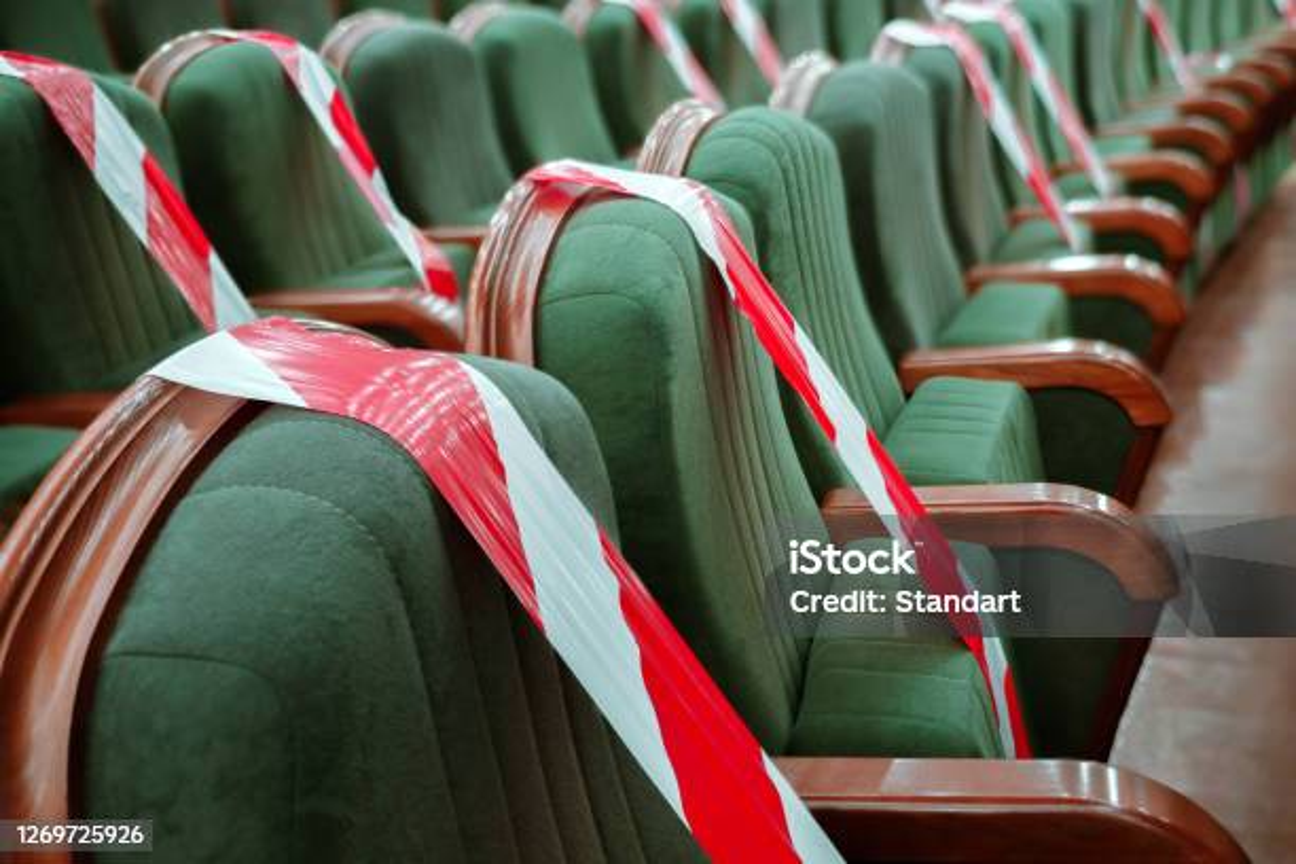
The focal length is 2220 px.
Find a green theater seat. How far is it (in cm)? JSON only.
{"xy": [843, 316], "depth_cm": 291.7}
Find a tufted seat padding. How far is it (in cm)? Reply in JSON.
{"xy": [689, 450], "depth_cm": 215.0}
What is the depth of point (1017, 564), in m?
2.588
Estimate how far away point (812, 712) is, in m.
2.326
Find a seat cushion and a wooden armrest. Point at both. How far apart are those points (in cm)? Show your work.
Seat cushion: at (898, 693), depth: about 235.3 cm
Wooden armrest: at (1028, 526), depth: about 257.3 cm
Gap across the image: about 24.2 cm
Depth gap = 257.3 - 235.3 = 22.0 cm
Distance = sqrt(gap across the image^2 + depth gap^2) = sqrt(24.2^2 + 22.0^2) = 32.7 cm
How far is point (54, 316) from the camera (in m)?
3.056
